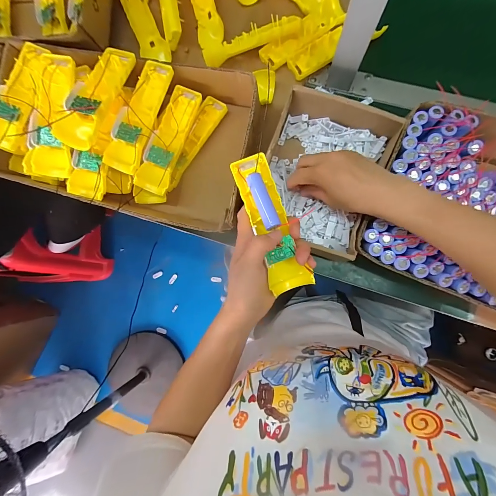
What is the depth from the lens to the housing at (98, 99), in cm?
34.6
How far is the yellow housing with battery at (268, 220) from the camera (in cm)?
28.7
